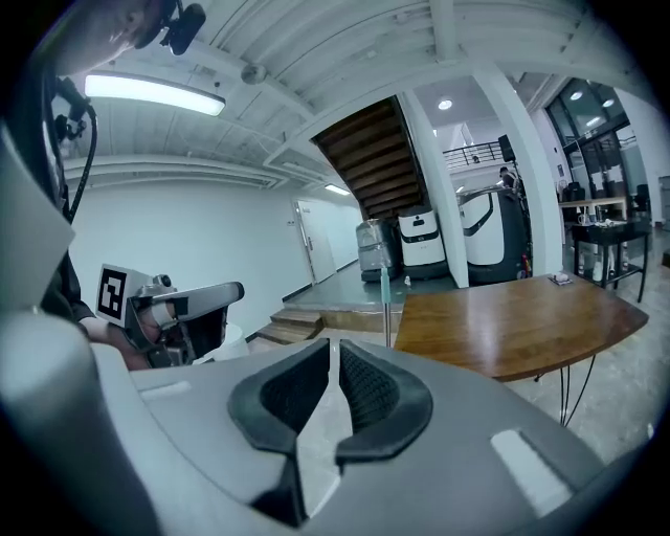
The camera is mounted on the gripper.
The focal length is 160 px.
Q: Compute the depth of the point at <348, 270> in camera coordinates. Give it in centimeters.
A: 436.5 centimeters
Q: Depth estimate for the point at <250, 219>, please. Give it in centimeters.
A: 251.1 centimeters
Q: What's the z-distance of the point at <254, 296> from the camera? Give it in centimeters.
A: 237.6 centimeters
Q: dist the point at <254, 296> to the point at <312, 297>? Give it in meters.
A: 0.976 meters
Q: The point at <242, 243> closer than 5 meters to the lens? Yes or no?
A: yes
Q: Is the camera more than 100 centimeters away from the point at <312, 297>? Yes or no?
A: yes
